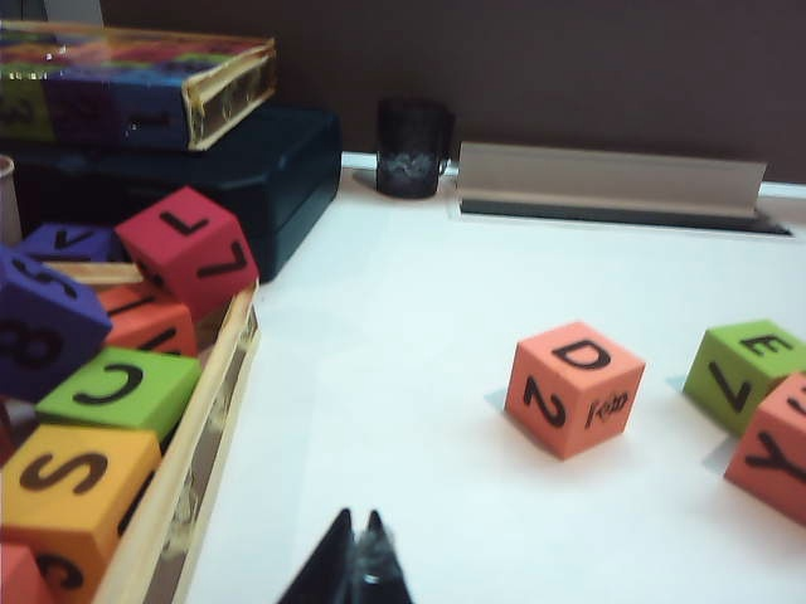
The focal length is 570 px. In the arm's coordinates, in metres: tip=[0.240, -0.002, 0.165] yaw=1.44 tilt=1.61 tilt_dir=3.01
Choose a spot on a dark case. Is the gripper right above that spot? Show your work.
Dark case: pixel (241, 165)
Where the gripper would land: below the picture
Error right in the picture ≈ -0.126 m
Error up in the picture ≈ 0.375 m
Picture right, in the arm's axes = (cos(yaw), sin(yaw)) = (cos(1.44), sin(1.44)) = (0.130, 0.991)
Picture up, in the arm's axes = (-sin(yaw), cos(yaw)) = (-0.991, 0.130)
Move = error right · picture right + error up · picture up = -0.126 · (0.130, 0.991) + 0.375 · (-0.991, 0.130) = (-0.388, -0.076) m
Goal = tip + move = (0.240, -0.002) + (-0.388, -0.076) = (-0.148, -0.078) m
Length of the move = √((-0.388)² + (-0.076)²) = 0.395 m
Lined up (within 0.02 m)? 0.395 ≥ 0.02, so no
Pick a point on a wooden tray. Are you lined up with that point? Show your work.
Wooden tray: pixel (190, 467)
Where the gripper would land: below the picture
Error right in the picture ≈ -0.085 m
Error up in the picture ≈ 0.121 m
Picture right, in the arm's axes = (cos(yaw), sin(yaw)) = (cos(1.44), sin(1.44)) = (0.130, 0.991)
Picture up, in the arm's axes = (-sin(yaw), cos(yaw)) = (-0.991, 0.130)
Move = error right · picture right + error up · picture up = -0.085 · (0.130, 0.991) + 0.121 · (-0.991, 0.130) = (-0.131, -0.069) m
Goal = tip + move = (0.240, -0.002) + (-0.131, -0.069) = (0.109, -0.071) m
Length of the move = √((-0.131)² + (-0.069)²) = 0.148 m
Lined up (within 0.02 m)? 0.148 ≥ 0.02, so no
